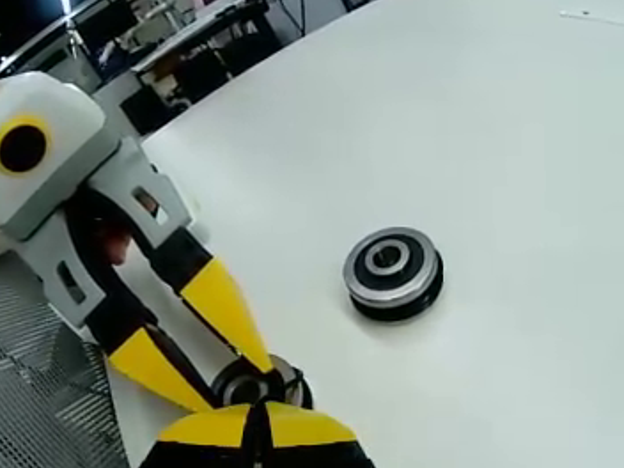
How much is the distance from the point at (x=426, y=98) to the point at (x=314, y=130)?
A: 16.0 centimetres
B: 10.2 centimetres
B
How much is the distance from the point at (x=165, y=22) to the point at (x=500, y=204)?
A: 245.5 centimetres
B: 506.0 centimetres
B
How much is the distance from the point at (x=252, y=282) to the point at (x=530, y=261)?
A: 7.1 centimetres
B: 14.7 centimetres
B
Which is nearer to us in this shot, the point at (x=252, y=282) or the point at (x=165, y=22)?
A: the point at (x=165, y=22)
B: the point at (x=252, y=282)
B
Compute the depth of the point at (x=149, y=87) in camera coordinates.
A: 94.0 centimetres
B: 340.5 centimetres
C: 49.4 centimetres
D: 178.9 centimetres
B
From this vantage point, how far off is the point at (x=314, y=130)?
A: 32.3 centimetres
B: 16.0 centimetres
A
Let me know the depth of the point at (x=426, y=98).
A: 16.2 centimetres
B: 91.9 centimetres
C: 51.5 centimetres
D: 28.9 centimetres
D
Quick one: depth of the point at (x=530, y=261)?
A: 14.8 centimetres
B: 30.8 centimetres
A
